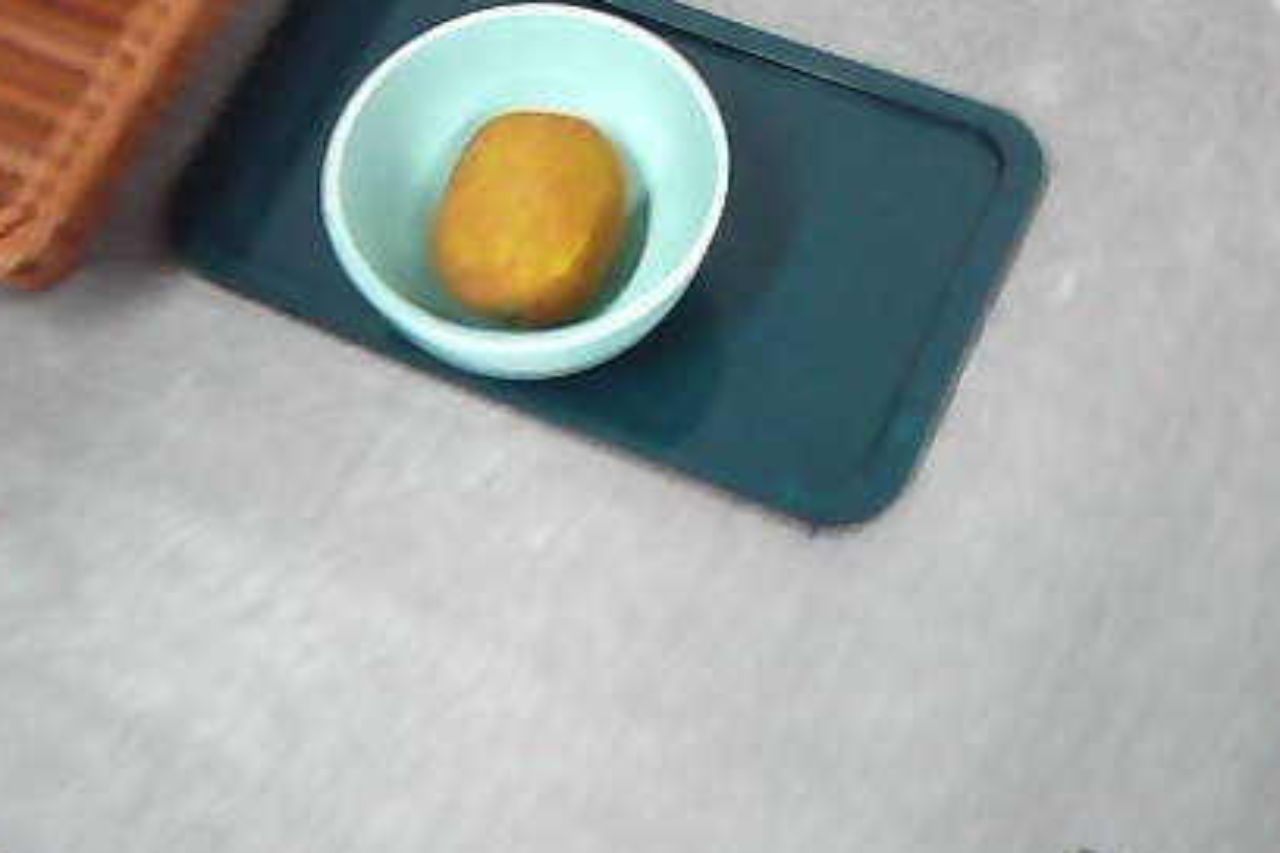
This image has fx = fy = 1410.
Please state whether the mint-teal bowl at pixel 550,58 is down or up from the brownish-orange fruit in the image frame.
up

Is the mint-teal bowl at pixel 550,58 less wide than 20 cm?
yes

